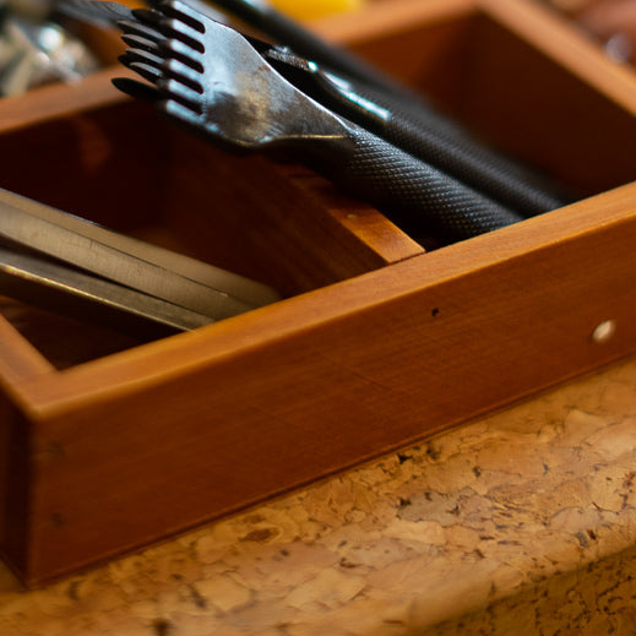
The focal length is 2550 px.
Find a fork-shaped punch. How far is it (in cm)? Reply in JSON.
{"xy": [287, 120], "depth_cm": 49.3}
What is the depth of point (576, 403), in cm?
52.9
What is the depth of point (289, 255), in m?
0.523
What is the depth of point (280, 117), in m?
0.493
